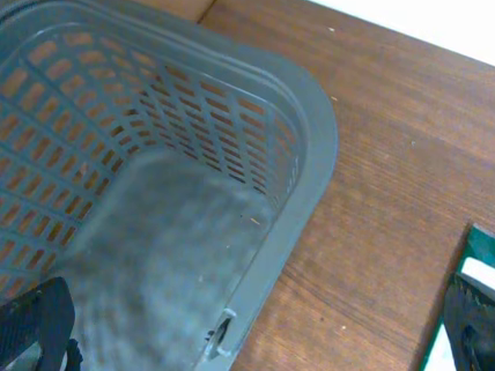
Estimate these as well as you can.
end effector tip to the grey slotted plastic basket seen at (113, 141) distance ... 429 millimetres
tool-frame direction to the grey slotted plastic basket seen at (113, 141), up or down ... down
